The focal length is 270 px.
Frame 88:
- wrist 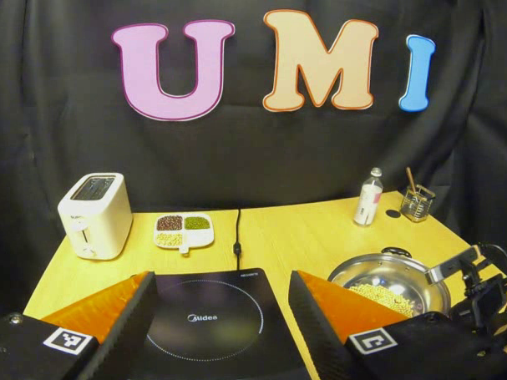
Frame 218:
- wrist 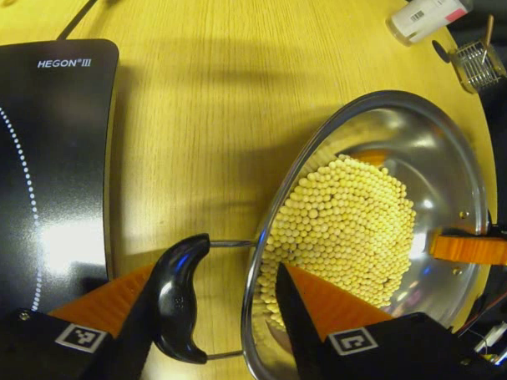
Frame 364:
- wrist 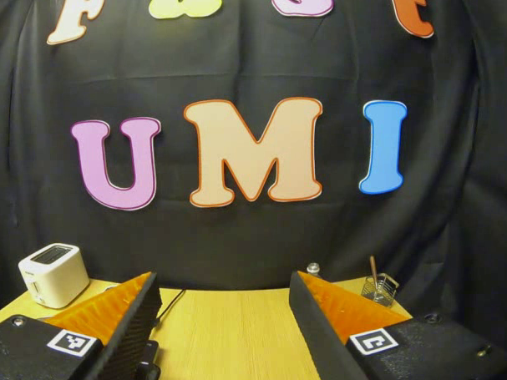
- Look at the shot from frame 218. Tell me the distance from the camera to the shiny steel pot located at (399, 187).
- 22.6 centimetres
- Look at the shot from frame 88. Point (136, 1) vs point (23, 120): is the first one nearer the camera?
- yes
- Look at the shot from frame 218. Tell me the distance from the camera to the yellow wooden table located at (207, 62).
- 18.7 centimetres
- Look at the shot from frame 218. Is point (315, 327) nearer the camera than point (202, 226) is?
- yes
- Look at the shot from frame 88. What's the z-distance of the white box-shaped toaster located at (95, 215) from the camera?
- 47.7 centimetres
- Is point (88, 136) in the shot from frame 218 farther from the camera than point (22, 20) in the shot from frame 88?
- no
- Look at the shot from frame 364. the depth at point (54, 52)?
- 46.9 centimetres
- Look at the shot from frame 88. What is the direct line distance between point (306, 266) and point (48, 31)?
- 95.0 centimetres
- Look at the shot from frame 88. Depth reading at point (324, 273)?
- 55.2 centimetres
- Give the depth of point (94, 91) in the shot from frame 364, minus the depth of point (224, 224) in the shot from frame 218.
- 32.8 centimetres
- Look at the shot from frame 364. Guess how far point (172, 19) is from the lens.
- 47.3 centimetres
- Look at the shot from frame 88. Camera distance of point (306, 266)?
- 57.6 centimetres
